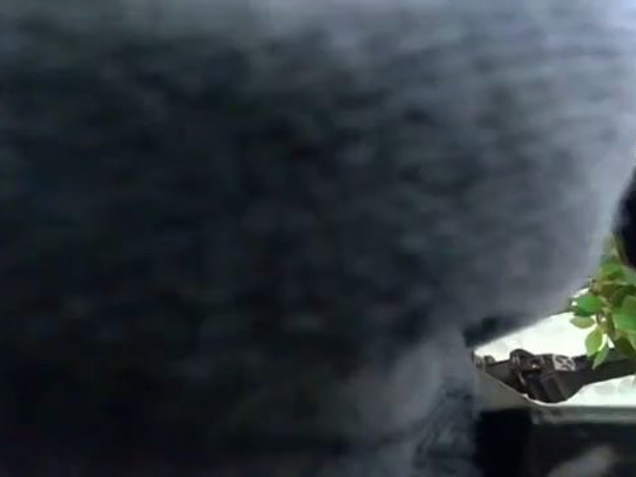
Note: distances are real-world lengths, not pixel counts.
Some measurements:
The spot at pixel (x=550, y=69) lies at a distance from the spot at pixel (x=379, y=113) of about 2.2 centimetres.
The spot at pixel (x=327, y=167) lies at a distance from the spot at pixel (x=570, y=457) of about 3.7 centimetres.
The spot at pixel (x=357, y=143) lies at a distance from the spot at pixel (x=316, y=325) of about 2.2 centimetres.
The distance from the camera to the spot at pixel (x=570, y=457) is 3.7 centimetres.
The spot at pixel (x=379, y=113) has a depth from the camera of 5.1 centimetres.
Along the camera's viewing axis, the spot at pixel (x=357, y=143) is 5.1 centimetres out.
